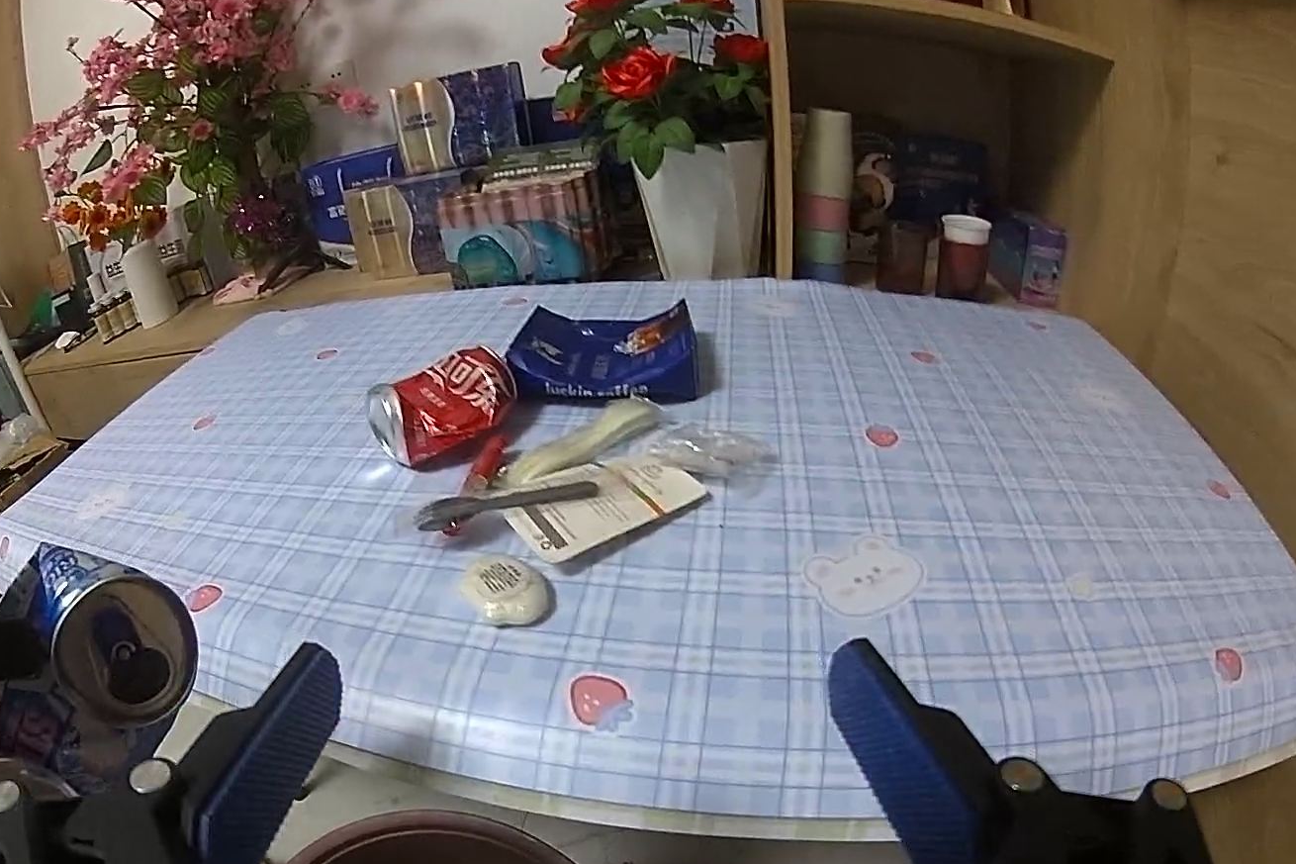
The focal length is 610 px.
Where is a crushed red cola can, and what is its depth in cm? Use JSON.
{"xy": [463, 396], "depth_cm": 43.7}
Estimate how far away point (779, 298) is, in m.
0.625
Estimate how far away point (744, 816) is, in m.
0.218
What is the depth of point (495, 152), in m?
0.849
